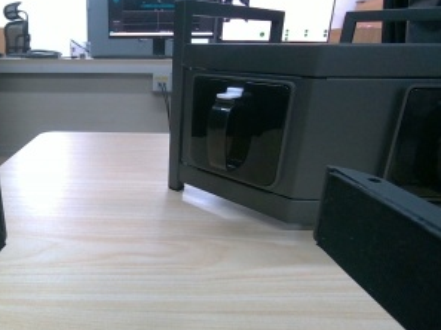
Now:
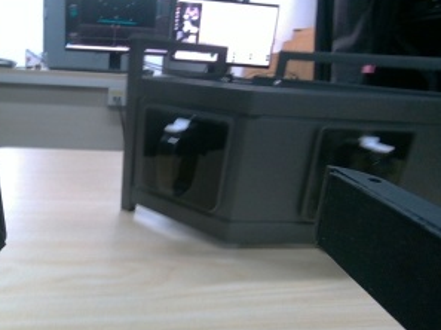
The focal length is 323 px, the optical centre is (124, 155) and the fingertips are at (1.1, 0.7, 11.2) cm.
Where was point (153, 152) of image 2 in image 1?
[203, 125]
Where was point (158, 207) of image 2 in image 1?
[208, 185]
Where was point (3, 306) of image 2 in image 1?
[46, 281]
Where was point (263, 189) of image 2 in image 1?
[328, 162]
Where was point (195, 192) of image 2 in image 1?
[250, 167]
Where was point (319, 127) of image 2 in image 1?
[405, 86]
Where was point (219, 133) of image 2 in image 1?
[277, 100]
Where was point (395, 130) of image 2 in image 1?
out of view
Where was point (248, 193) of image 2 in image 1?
[310, 168]
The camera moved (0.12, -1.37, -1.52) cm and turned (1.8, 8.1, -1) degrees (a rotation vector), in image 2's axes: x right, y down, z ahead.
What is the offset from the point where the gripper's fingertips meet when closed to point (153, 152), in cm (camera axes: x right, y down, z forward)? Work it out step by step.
Same point in image 1: (203, 125)
Lens distortion: small
Without the rotation = (203, 125) rotated by (-1.8, -8.1, 1) degrees = (156, 137)
Disparity in y = 137 - 152 = -15 px
Pixels from centre = 137 - 155 = -18 px
Depth = (focal length · move down - pixels from centre · move ahead) / disparity = (323 · (-1.37) - (-18) · (-1.52)) / (-15) = (-442.51 - 27.36) / (-15) = -469.87 / (-15) = 31.3 cm
Right of the camera = (x - centre x) · depth / focal length = (153 - 124) · 31.3 / 323 = 2.8 cm
Down from the camera = (y - centre y) · depth / focal length = (152 - 155) · 31.3 / 323 = -0.3 cm
From the fingertips = (right, down, depth) - fingertips = (2.8, -0.3, 31.3) - (1.1, 0.7, 11.2) = (1.7, -1.0, 20.1) cm
If I closed now, would that point be between the fingertips? no
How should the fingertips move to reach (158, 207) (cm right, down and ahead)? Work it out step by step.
Same point in image 1: (208, 185)
Lens distortion: small
Without the rotation = (208, 185) rotated by (-1.8, -8.1, 1) degrees = (160, 195)
Disparity in y = 195 - 207 = -12 px
Pixels from centre = 195 - 155 = 40 px
Depth = (focal length · move down - pixels from centre · move ahead) / disparity = (323 · (-1.37) - 40 · (-1.52)) / (-12) = (-442.51 - (-60.8)) / (-12) = -381.71 / (-12) = 31.8 cm
Right of the camera = (x - centre x) · depth / focal length = (158 - 124) · 31.8 / 323 = 3.3 cm
Down from the camera = (y - centre y) · depth / focal length = (207 - 155) · 31.8 / 323 = 5.1 cm
From the fingertips = (right, down, depth) - fingertips = (3.3, 5.1, 31.8) - (1.1, 0.7, 11.2) = (2.2, 4.4, 20.6) cm
If I closed now, would that point be between the fingertips? no
